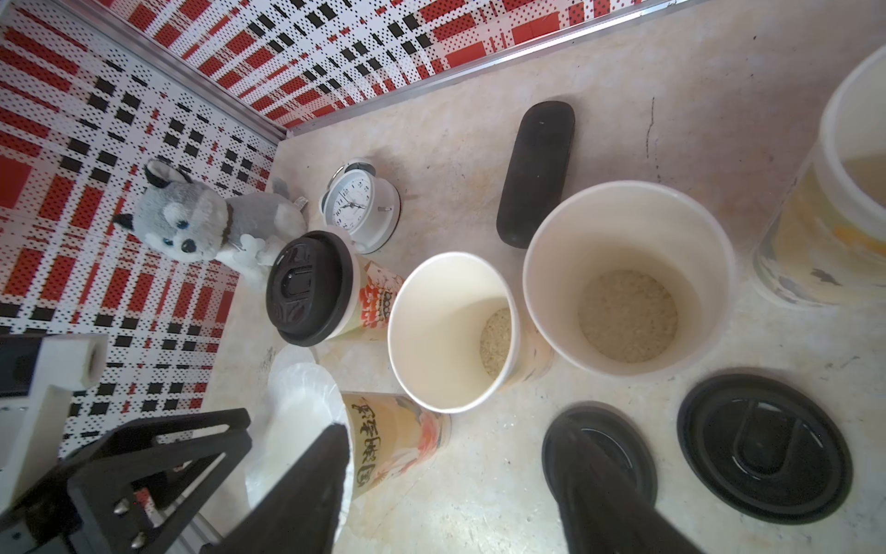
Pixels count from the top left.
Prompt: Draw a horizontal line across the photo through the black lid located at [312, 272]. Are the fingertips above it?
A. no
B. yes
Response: A

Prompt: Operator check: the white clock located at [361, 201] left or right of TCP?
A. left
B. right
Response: A

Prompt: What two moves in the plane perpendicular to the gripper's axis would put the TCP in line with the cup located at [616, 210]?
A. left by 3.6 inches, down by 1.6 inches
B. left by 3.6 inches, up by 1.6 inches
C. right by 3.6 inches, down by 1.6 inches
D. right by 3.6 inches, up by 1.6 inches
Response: D

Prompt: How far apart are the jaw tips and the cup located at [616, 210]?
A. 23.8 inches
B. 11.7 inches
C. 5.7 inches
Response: C

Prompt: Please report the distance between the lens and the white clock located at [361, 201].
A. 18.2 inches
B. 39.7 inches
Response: A

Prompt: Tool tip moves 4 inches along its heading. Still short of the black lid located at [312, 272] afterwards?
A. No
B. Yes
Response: B

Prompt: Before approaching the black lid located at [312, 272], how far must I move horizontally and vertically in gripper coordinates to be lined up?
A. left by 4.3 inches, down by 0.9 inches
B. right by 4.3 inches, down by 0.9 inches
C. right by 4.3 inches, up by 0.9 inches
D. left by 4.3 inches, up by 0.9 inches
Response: A

